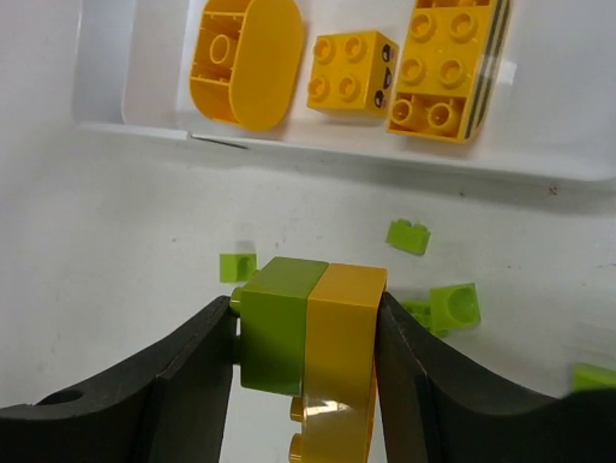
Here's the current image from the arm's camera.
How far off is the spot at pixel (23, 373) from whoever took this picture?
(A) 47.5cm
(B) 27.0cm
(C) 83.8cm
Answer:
(A) 47.5cm
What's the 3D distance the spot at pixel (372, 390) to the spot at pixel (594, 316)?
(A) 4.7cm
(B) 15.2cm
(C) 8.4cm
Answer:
(C) 8.4cm
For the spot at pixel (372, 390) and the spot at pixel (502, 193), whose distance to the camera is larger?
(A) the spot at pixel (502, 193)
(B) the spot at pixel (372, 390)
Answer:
(A) the spot at pixel (502, 193)
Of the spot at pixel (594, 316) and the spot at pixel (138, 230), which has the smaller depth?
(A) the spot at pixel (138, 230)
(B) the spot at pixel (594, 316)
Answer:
(B) the spot at pixel (594, 316)
